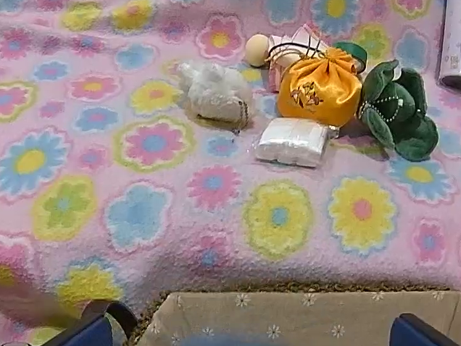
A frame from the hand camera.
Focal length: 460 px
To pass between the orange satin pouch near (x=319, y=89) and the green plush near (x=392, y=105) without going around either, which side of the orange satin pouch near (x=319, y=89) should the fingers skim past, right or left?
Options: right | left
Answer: right
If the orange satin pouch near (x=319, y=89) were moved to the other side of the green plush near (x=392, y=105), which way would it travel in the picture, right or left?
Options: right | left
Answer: right
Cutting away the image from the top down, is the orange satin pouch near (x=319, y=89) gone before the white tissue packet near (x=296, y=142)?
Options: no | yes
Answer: yes
